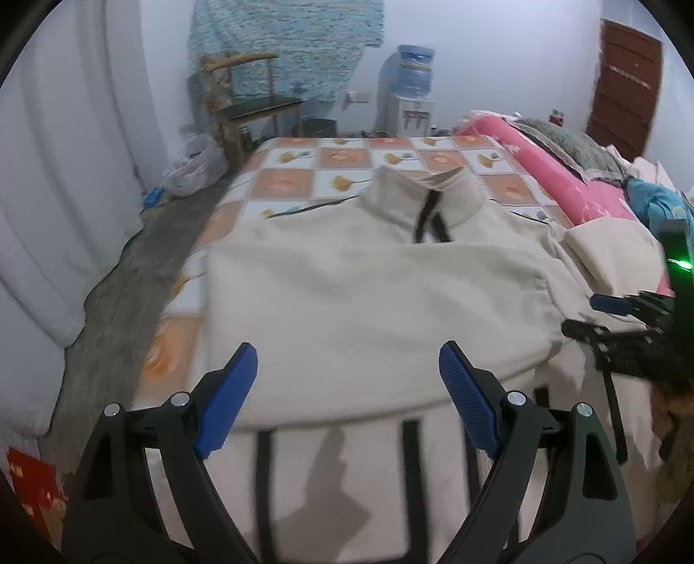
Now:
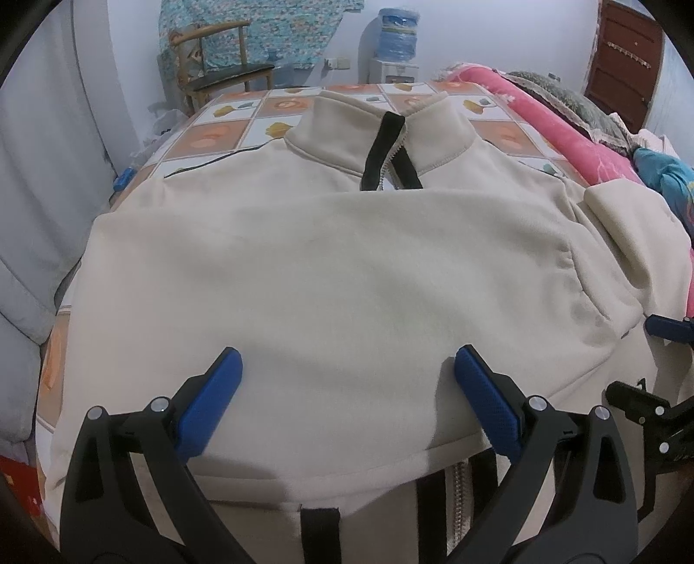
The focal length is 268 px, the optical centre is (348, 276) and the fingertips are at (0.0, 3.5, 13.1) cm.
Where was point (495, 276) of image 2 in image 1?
[494, 295]
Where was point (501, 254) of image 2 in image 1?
[498, 282]
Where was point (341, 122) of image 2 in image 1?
[400, 193]
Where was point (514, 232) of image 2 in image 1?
[507, 268]
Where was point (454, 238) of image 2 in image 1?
[471, 273]
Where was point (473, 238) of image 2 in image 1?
[482, 273]
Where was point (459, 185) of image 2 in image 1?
[475, 237]
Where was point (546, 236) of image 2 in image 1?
[528, 270]
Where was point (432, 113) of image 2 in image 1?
[459, 186]
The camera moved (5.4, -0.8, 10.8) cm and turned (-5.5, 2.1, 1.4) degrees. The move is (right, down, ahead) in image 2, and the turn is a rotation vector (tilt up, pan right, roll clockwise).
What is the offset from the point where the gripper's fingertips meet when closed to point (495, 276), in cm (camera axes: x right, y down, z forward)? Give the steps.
Same point in image 1: (494, 295)
Lens distortion: too large to triangulate
Depth by eye: about 14.2 cm
Right of the camera: about 8.7 cm
Down from the camera: about 0.0 cm
Offset = (right, down, depth) - fingertips = (8.7, 0.0, 14.2) - (0.0, 3.5, 13.1) = (8.7, -3.5, 1.1) cm
Between the fingers? no
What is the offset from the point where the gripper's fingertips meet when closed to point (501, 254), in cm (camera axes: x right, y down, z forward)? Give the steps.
Same point in image 1: (498, 282)
Lens distortion: too large to triangulate
Depth by eye: about 14.4 cm
Right of the camera: about 9.3 cm
Down from the camera: about -1.3 cm
Offset = (right, down, depth) - fingertips = (9.3, -1.3, 14.4) - (0.0, 3.5, 13.1) = (9.3, -4.8, 1.3) cm
Between the fingers? no
